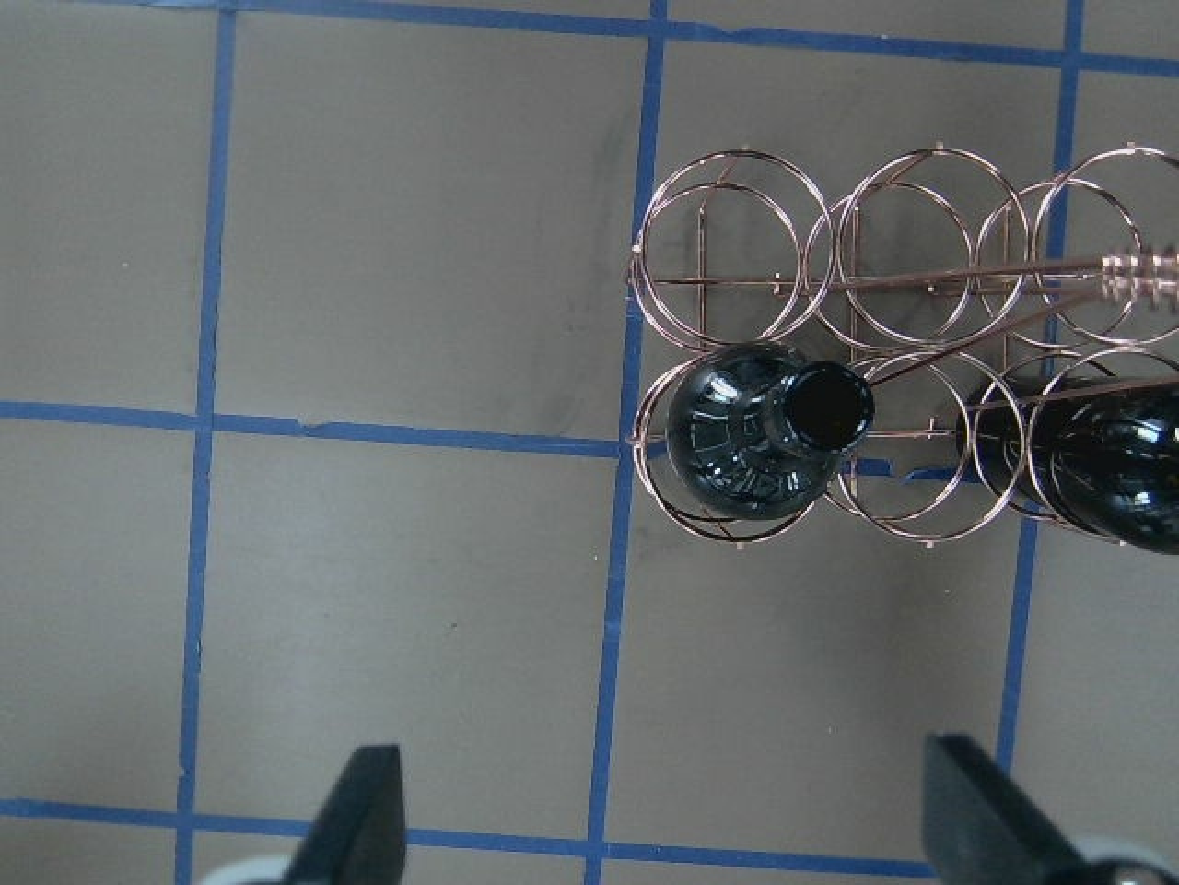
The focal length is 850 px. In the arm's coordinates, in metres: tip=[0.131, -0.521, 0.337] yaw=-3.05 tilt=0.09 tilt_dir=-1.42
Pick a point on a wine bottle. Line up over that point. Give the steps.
Wine bottle: pixel (770, 419)
Spot straight below the gripper: (620, 540)
Offset right in the image: about 0.040 m
Offset up in the image: about 0.065 m
Image right, in the arm's axes = (cos(yaw), sin(yaw)) = (cos(-3.05), sin(-3.05)) = (-0.996, -0.091)
Image up, in the arm's axes = (-sin(yaw), cos(yaw)) = (0.091, -0.996)
Move = offset right * image right + offset up * image up = 0.040 * (-0.996, -0.091) + 0.065 * (0.091, -0.996) = (-0.034, -0.068) m
Goal = tip + move = (0.131, -0.521) + (-0.034, -0.068) = (0.097, -0.589) m
Length of the move = sqrt((-0.034)^2 + (-0.068)^2) = 0.076 m
Lined up before moving (within 0.02 m)? 0.076 >= 0.02, so no
